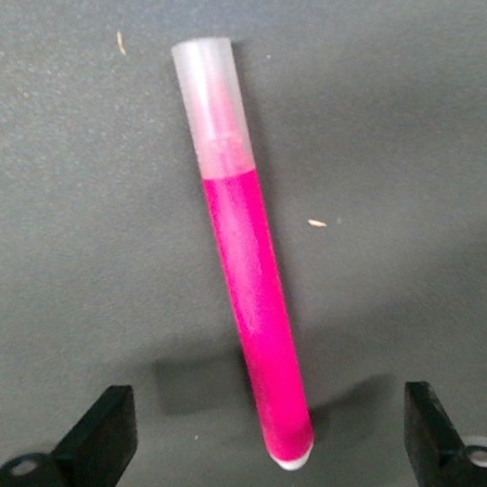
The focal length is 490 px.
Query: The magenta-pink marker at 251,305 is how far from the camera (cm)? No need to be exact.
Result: It's about 15 cm away.
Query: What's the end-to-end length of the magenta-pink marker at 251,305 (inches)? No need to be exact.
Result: 5 in or so.
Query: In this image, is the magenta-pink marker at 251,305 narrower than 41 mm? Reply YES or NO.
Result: YES.
